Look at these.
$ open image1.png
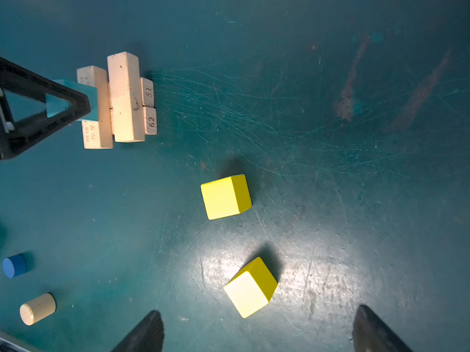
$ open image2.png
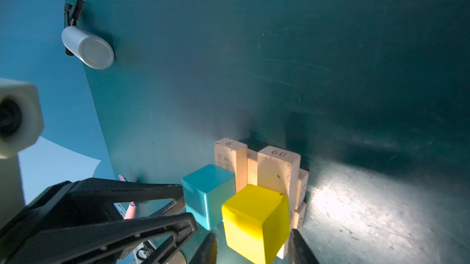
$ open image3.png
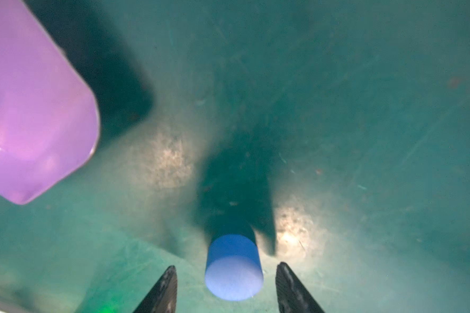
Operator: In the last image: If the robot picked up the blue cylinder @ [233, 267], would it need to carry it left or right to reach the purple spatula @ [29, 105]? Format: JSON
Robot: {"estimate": "left"}
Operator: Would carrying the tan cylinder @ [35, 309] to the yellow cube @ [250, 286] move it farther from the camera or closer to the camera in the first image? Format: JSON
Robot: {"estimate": "closer"}
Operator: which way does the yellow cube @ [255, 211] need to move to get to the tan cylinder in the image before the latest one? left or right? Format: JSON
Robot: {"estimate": "left"}
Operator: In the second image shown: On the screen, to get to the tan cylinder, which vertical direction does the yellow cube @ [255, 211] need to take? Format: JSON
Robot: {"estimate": "down"}
